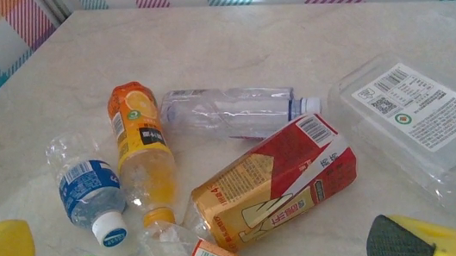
If this photo were flipped top-to-bottom, on which side would the blue-labelled bottle at x=92, y=197 appear, right or left? -> Left
Suppose the picture is shown in a mirror. Does the blue-labelled bottle at x=92, y=197 then appear on the left? -> No
